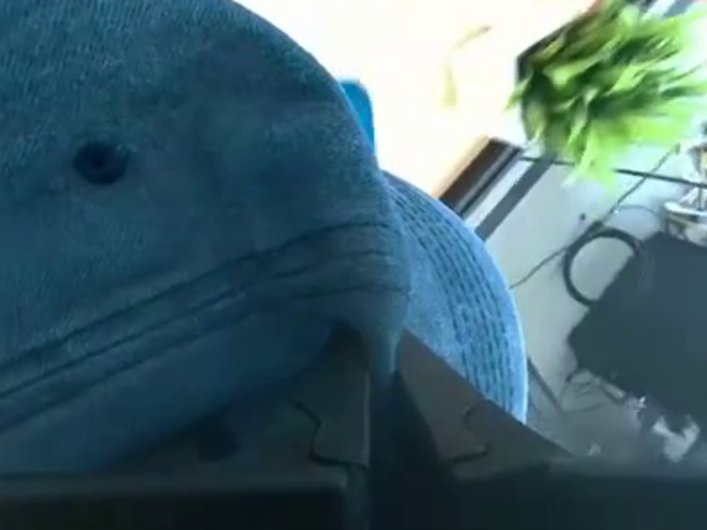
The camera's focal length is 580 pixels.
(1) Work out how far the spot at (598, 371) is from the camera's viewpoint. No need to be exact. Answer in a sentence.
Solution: It's roughly 220 cm from the lens.
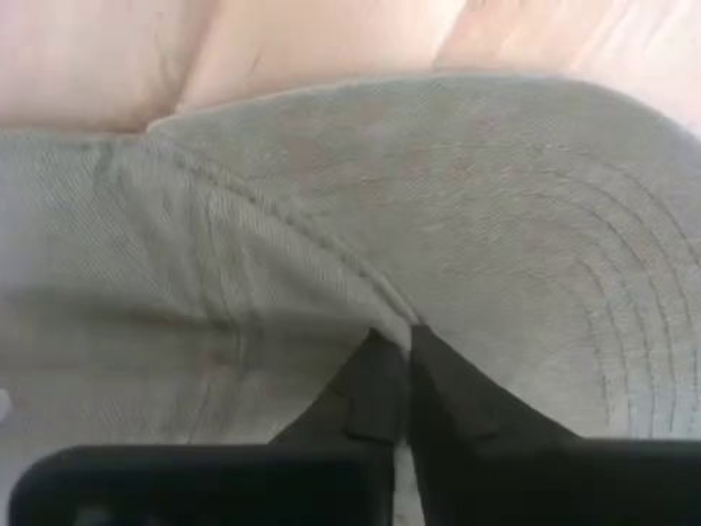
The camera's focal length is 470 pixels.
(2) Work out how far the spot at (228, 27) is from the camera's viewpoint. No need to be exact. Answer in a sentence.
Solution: It's roughly 10 cm from the lens.
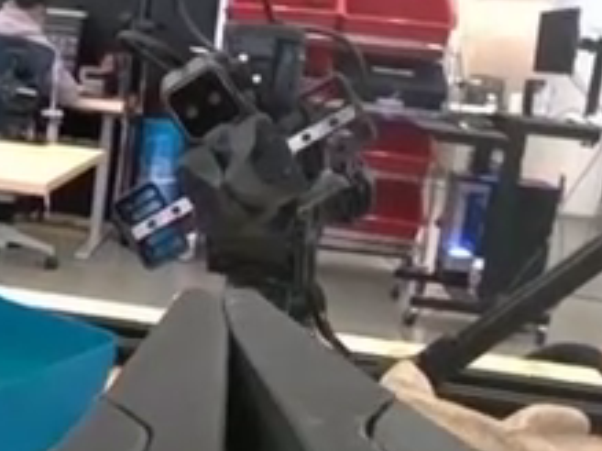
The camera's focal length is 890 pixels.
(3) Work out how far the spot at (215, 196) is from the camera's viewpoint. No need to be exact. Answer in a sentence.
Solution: It's roughly 58 cm from the lens.
